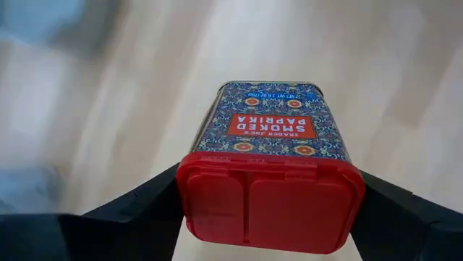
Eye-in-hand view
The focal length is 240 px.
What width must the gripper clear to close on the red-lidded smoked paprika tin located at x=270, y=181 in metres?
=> 0.059 m wide.
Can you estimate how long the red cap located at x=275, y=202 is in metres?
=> Roughly 0.064 m at its longest.
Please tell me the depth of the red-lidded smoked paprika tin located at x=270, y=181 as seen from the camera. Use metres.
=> The red-lidded smoked paprika tin located at x=270, y=181 sits about 0.081 m away.
